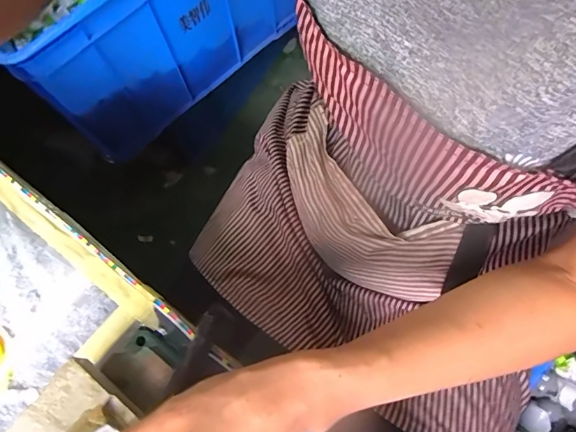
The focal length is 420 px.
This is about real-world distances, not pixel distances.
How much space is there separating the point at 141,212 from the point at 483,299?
1.08 meters

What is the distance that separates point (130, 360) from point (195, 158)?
3.219 feet

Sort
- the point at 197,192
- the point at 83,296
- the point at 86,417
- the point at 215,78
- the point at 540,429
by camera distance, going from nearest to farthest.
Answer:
the point at 86,417, the point at 83,296, the point at 540,429, the point at 215,78, the point at 197,192

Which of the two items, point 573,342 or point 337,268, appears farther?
point 337,268

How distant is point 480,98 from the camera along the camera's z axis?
0.20 metres

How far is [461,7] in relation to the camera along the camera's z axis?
0.19 m

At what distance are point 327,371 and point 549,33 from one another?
7.53 inches

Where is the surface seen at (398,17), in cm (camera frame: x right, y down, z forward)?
(5.7, -10.2, 21.5)

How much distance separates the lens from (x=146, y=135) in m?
0.88

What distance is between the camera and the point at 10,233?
1.173ft

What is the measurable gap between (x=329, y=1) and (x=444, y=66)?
70mm

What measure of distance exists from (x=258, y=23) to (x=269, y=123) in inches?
17.85

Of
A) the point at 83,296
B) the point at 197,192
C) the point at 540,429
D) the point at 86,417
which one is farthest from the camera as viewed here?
the point at 197,192

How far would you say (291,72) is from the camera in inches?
52.49

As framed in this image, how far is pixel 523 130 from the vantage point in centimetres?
19.3

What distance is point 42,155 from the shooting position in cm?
136.8

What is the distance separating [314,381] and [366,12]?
0.20m

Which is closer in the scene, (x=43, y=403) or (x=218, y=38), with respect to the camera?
(x=43, y=403)

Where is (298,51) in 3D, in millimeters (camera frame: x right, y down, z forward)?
(33, -524, 1331)

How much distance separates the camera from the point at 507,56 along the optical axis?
7.45 inches

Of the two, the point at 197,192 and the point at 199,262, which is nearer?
the point at 199,262

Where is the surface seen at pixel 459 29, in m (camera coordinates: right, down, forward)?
(0.078, -0.085, 0.192)

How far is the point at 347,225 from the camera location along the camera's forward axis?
411 mm
